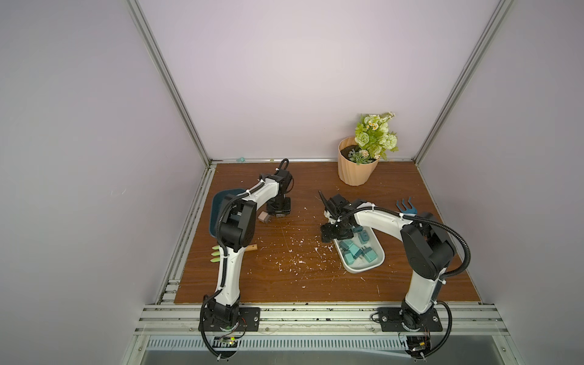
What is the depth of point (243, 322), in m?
0.742
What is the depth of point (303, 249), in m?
0.905
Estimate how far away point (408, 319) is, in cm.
65.5
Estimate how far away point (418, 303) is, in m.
0.612
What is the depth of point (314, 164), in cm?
121.6
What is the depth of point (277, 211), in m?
0.920
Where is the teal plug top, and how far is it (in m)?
(349, 258), 0.842 m
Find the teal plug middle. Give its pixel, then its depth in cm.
(355, 251), 87.0 cm
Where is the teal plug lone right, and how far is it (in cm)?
(363, 237), 89.1 cm
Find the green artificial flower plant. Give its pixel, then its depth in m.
(373, 136), 0.943 m
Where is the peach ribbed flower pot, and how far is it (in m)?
(351, 172), 1.034 m
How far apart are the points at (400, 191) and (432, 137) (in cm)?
31.6
